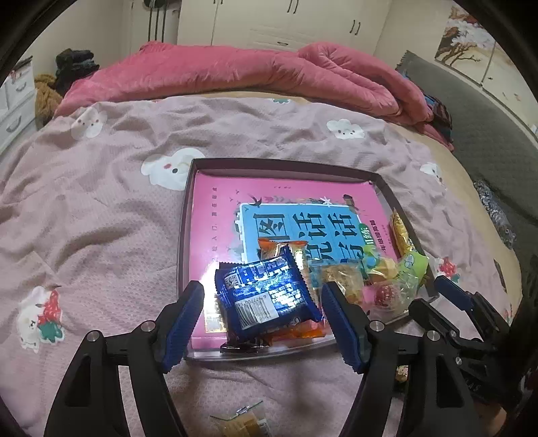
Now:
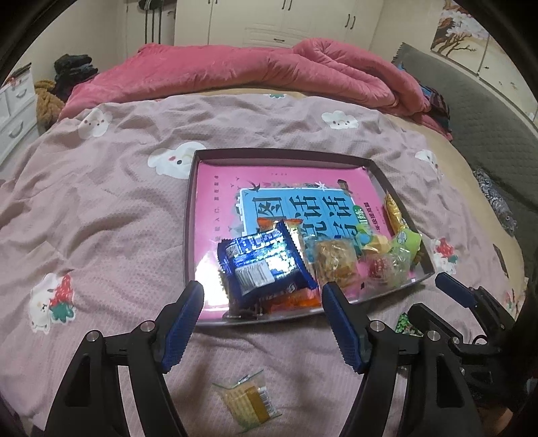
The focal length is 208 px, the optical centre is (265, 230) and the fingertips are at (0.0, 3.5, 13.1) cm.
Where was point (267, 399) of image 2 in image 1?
[267, 431]
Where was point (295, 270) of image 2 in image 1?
[301, 303]
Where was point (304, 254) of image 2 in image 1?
[308, 281]
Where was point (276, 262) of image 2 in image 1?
[280, 295]
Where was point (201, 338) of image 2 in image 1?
[198, 370]
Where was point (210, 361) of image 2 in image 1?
[207, 393]
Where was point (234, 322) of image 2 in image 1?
[233, 357]
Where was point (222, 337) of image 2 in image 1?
[220, 370]
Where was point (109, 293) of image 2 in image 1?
[97, 316]
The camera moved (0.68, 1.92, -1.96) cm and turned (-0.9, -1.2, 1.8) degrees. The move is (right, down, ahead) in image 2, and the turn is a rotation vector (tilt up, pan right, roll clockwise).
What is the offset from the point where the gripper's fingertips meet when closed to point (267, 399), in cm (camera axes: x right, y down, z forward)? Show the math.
In image 1: (267, 431)
Lens distortion: too large to triangulate
Depth by eye ≈ 12.8 cm
Right of the camera ≈ 0.2 cm
Down from the camera ≈ 13.9 cm
From the fingertips = (right, down, depth) - fingertips = (0.2, 13.9, 12.8) - (0.0, 3.5, 13.1) = (0.2, 10.4, -0.3) cm
If I closed now, would that point be between the fingertips? no
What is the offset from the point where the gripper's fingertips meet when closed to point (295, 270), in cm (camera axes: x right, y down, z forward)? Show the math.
In image 1: (301, 303)
Lens distortion: too large to triangulate
Depth by eye ≈ 16.7 cm
Right of the camera = (x - centre x) * depth / focal length = (295 - 265) * 16.7 / 208 = 2.4 cm
Down from the camera = (y - centre y) * depth / focal length = (270 - 230) * 16.7 / 208 = 3.2 cm
From the fingertips = (right, down, depth) - fingertips = (2.4, 3.2, 16.7) - (0.0, 3.5, 13.1) = (2.4, -0.3, 3.6) cm
If I closed now, would that point be between the fingertips? no
